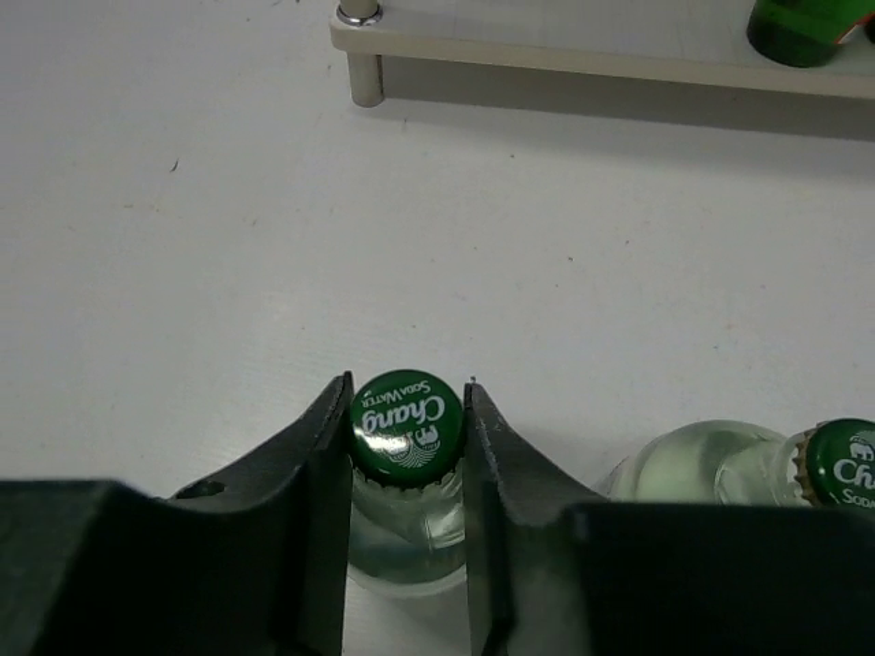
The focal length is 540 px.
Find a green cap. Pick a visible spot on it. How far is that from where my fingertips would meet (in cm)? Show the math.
Where the fingertips would meet: pixel (414, 395), depth ~ 14.9 cm
Green cap: pixel (405, 416), depth ~ 12.1 cm
Ahead = object depth - fingertip depth = 12.1 - 14.9 = -2.8 cm
Right of the fingertips ~ -0.1 cm
Down from the fingertips ~ 0.1 cm
Total distance = sqrt(ahead**2 + right**2 + down**2) = sqrt((-2.8)**2 + (-0.1)**2 + 0.1**2) = 2.8 cm
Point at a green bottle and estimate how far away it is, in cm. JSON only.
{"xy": [797, 33], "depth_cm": 32.3}
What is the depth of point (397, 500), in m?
0.12
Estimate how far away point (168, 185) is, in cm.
36.4
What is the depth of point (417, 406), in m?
0.12
